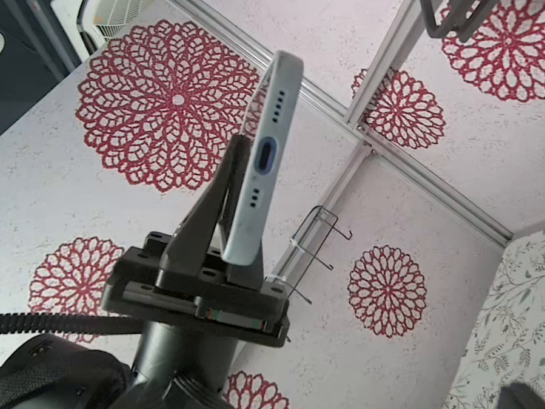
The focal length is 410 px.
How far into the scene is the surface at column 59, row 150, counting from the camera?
85.4 cm
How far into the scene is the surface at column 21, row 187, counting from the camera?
82.9 cm
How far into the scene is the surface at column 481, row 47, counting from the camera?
55.9 cm
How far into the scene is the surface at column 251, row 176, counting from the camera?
14.1 cm
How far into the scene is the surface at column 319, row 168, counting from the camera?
88.1 cm
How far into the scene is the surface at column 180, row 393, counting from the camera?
24.0 cm
